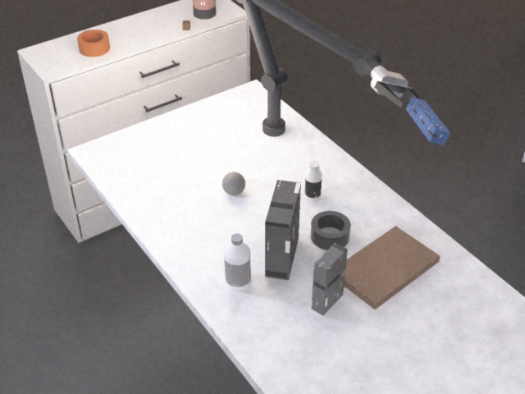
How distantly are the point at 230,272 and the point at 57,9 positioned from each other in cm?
315.5

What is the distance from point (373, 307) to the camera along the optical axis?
6.625ft

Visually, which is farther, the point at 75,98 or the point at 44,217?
the point at 44,217

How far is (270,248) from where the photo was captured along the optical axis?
6.666 feet

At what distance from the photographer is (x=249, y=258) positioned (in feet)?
6.640

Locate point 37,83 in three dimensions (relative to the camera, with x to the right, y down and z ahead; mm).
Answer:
(-790, -399, 2778)

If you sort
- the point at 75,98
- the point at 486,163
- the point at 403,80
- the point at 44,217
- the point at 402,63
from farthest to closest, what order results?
the point at 402,63, the point at 486,163, the point at 44,217, the point at 75,98, the point at 403,80

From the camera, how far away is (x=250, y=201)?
91.95 inches

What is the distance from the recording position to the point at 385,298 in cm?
203.1

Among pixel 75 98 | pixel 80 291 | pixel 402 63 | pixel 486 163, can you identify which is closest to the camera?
pixel 75 98

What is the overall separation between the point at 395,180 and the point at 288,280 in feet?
4.994

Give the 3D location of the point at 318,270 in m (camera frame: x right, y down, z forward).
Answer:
(0.136, 0.178, 1.916)

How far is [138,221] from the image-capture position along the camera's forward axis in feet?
7.452

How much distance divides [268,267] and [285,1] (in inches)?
118.20

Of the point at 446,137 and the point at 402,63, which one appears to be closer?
the point at 446,137

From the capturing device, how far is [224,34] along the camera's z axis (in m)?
3.021

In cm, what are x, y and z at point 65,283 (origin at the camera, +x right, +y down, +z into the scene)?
(-75.6, 33.2, 303.4)

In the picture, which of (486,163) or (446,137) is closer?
(446,137)

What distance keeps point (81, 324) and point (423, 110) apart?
1506mm

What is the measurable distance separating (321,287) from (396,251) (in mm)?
305

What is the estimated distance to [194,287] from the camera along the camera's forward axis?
2079mm

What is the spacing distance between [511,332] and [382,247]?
0.401 m

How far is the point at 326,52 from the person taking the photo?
14.148ft
